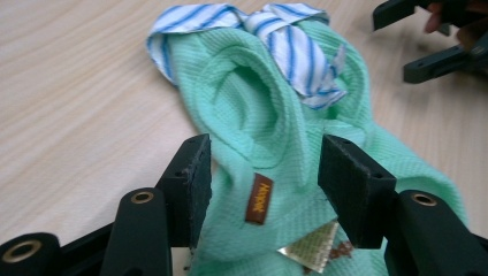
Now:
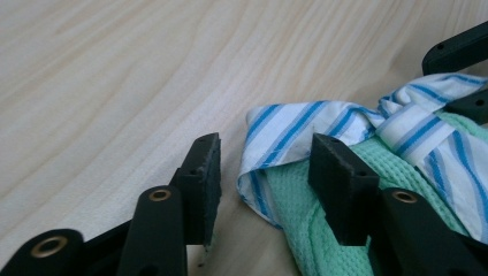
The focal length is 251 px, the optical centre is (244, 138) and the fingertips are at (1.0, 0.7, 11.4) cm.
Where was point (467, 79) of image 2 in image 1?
[311, 7]
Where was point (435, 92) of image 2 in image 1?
[292, 9]
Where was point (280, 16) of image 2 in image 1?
out of view
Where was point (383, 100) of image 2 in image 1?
[255, 11]
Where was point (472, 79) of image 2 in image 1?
[314, 7]
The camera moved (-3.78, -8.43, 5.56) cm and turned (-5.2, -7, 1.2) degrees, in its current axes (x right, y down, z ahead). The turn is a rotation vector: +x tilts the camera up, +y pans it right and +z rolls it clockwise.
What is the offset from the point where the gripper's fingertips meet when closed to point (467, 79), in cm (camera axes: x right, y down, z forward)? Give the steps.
In image 1: (311, 7)
Lens distortion: small
Corrected for the turn = (311, 7) rotated by (5.2, 7, -1.2) degrees = (347, -32)
Disparity in x = 347 - 467 = -120 px
Pixels from centre = 347 - 244 = 103 px
Depth = (focal length · move right - pixels from centre · move ahead) / disparity = (251 · (-3.78) - 103 · 5.56) / (-120) = (-948.78 - 572.68) / (-120) = -1521.46 / (-120) = 12.7 cm
Right of the camera ≈ 11.5 cm
Down from the camera ≈ -3.0 cm
Offset = (right, down, depth) - fingertips = (11.5, -3.0, 12.7) - (1.0, 0.7, 11.4) = (10.5, -3.7, 1.3) cm
Is that point where the fingertips would close? no
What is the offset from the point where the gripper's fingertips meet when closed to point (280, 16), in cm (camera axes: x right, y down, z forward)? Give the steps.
In image 1: out of view, so can't triangulate
Depth ≈ 16.9 cm
Right of the camera = (x - centre x) · depth / focal length = (280 - 244) · 16.9 / 251 = 2.4 cm
Down from the camera = (y - centre y) · depth / focal length = (16 - 138) · 16.9 / 251 = -8.2 cm
Offset = (right, down, depth) - fingertips = (2.4, -8.2, 16.9) - (1.0, 0.7, 11.4) = (1.4, -8.9, 5.5) cm
Is that point where the fingertips would close? no
